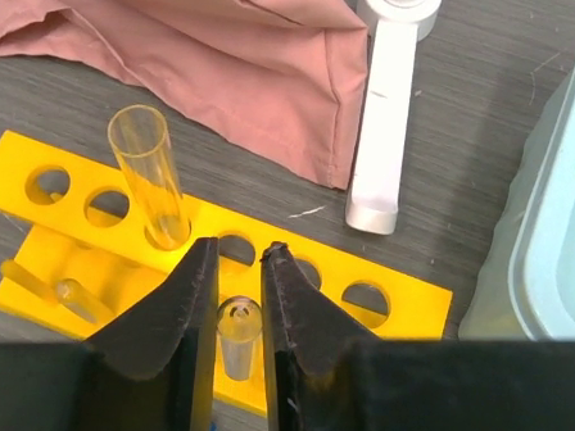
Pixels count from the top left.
Operator: Which one is more distant from the lens: point [318, 296] or point [265, 57]? Answer in a sentence.
Robot: Point [265, 57] is deeper.
Operator: Checking: how far is point [374, 231] from point [358, 204]? Answer in a sentence.
Robot: That's roughly 1.8 cm.
Operator: From where this photo was taken, how far away is point [143, 348]? Answer in a sentence.
Robot: The camera is 7.7 cm from point [143, 348].
Operator: I'd like to know the distance between point [22, 243] and point [143, 348]. Tell me briefly.
Robot: ~29.9 cm
Operator: Along the viewing direction, how far away is point [395, 212]? Tell me briefly.
Robot: About 33.9 cm from the camera.
